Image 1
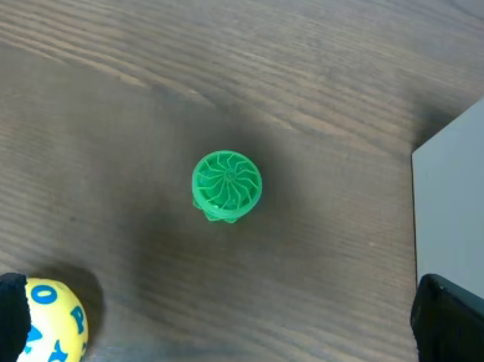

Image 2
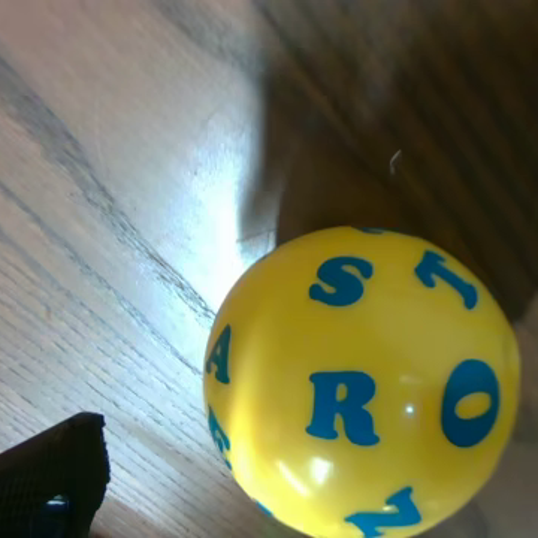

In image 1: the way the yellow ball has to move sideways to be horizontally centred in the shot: right.
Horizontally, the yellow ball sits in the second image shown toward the right.
